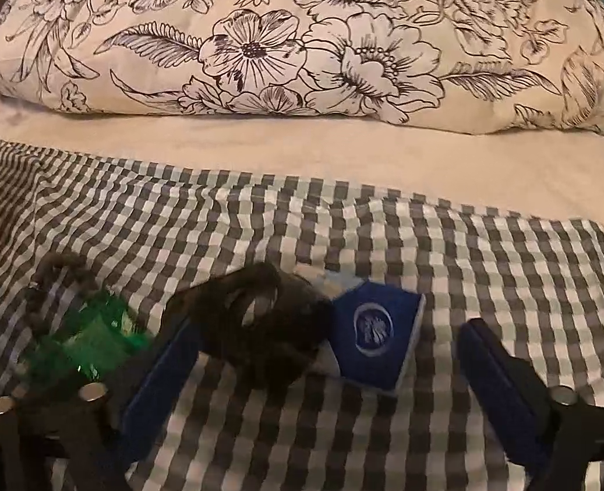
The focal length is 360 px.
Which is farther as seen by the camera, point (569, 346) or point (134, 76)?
point (134, 76)

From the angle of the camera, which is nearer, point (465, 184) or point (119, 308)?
point (119, 308)

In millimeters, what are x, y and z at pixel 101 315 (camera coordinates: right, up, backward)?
(-124, -45, -196)

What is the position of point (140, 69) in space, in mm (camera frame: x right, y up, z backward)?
(-172, 178, -314)

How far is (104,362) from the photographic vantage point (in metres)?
0.165

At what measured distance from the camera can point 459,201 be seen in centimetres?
25.9

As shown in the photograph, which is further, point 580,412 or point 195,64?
point 195,64

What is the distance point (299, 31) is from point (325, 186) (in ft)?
0.516

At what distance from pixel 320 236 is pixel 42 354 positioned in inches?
7.49

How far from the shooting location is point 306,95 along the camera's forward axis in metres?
0.314

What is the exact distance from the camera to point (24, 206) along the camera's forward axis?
0.269 m

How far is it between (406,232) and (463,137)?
0.173 metres

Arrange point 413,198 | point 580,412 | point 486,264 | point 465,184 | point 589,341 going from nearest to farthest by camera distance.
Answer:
point 580,412, point 589,341, point 486,264, point 413,198, point 465,184

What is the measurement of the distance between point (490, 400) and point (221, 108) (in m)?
0.340

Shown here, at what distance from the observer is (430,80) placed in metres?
0.294

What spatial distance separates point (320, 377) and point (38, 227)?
10.18 inches

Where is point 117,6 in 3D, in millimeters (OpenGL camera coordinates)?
(-212, 259, -296)

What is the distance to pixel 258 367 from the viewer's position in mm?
161

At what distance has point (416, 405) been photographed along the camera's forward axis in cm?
15.8

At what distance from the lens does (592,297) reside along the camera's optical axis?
175 mm

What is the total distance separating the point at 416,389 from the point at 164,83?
34.2 centimetres

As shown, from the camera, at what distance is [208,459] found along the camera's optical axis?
15.1 cm

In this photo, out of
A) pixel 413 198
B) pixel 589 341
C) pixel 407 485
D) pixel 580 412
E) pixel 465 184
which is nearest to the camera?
pixel 580 412
